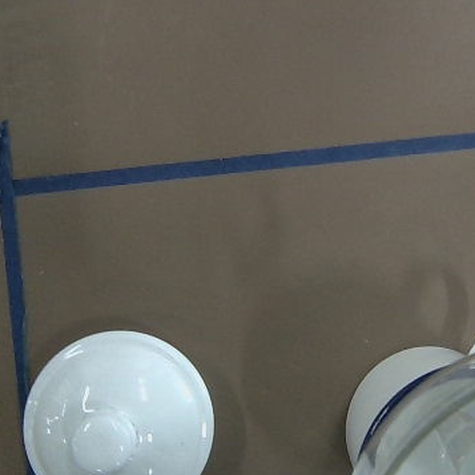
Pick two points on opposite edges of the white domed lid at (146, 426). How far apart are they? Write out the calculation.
True size ≈ 10.3 cm
Edges: (24, 426), (213, 426)
Size in the image = 213 - 24 = 189 px
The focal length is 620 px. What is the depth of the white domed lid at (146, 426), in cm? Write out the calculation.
Depth = focal length · true size / size in the image = 620 · 10.3 / 189 = 33.8 cm
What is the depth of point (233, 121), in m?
0.370
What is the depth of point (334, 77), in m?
0.373
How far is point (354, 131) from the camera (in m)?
0.372
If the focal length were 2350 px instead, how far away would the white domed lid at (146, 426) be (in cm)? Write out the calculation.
Depth = focal length · true size / size in the image = 2350 · 10.3 / 189 = 128.1 cm
